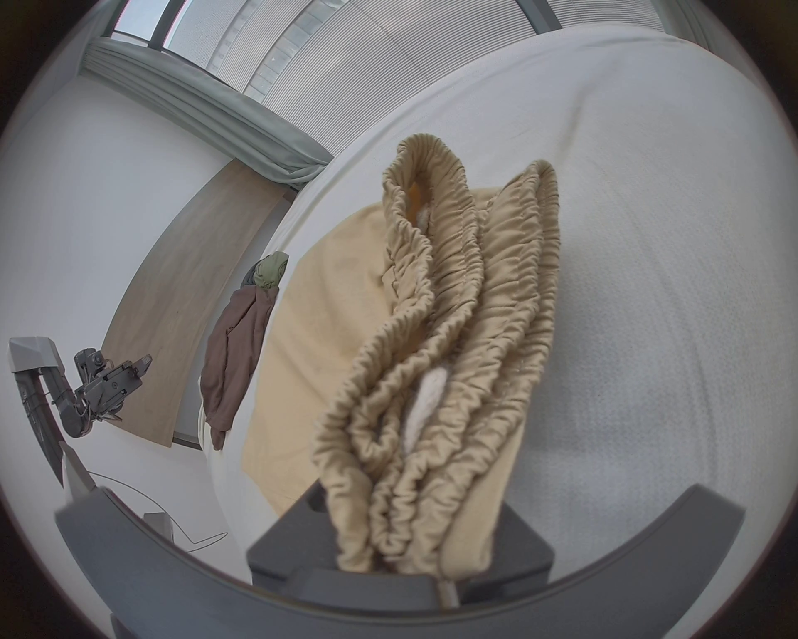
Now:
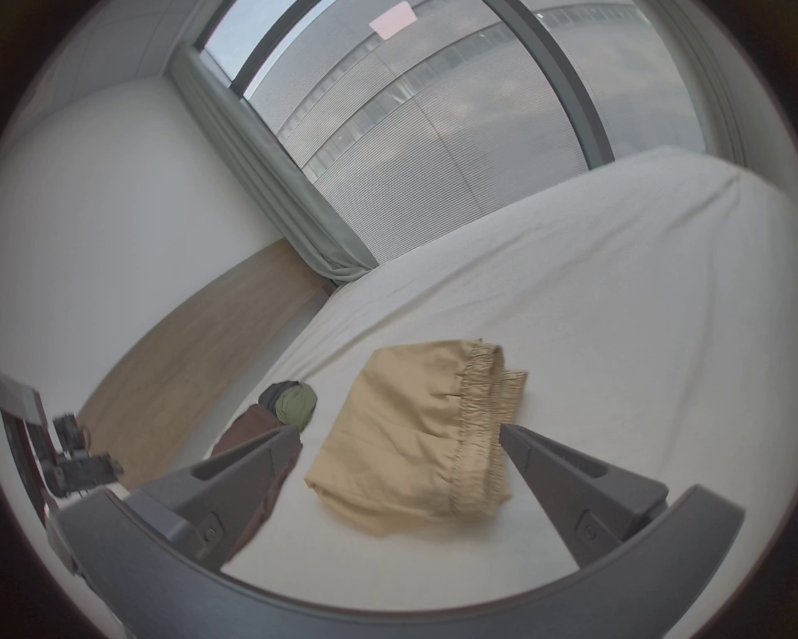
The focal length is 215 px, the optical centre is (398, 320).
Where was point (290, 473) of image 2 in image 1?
[269, 312]
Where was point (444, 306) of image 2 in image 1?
[387, 142]
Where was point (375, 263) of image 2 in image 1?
[330, 157]
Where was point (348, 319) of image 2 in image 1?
[310, 201]
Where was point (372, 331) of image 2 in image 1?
[329, 190]
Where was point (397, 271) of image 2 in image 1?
[352, 151]
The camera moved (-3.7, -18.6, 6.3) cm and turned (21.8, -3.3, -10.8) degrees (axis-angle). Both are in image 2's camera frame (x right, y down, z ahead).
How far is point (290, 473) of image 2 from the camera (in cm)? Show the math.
Match in image 1: (269, 312)
Lens distortion: too large to triangulate
Depth ≈ 30.5 cm
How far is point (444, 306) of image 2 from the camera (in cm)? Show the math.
Match in image 1: (387, 142)
Lens distortion: too large to triangulate
Depth ≈ 44.7 cm
